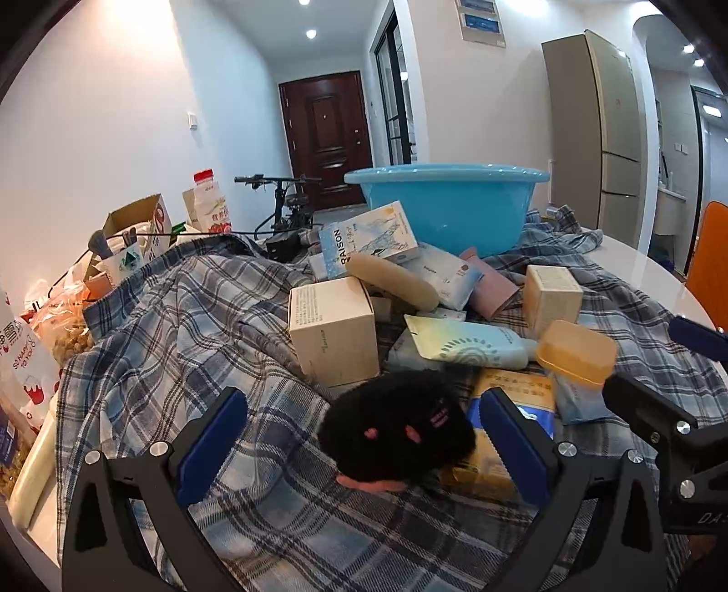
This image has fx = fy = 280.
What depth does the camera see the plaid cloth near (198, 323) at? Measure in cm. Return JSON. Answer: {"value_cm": 23.9}
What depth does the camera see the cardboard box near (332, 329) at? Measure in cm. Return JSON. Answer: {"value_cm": 17.7}
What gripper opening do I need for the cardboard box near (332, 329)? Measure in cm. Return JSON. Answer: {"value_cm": 5.4}
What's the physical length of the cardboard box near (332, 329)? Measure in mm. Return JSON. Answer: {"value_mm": 78}
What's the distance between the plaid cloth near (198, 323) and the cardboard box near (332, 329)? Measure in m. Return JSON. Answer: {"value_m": 0.155}
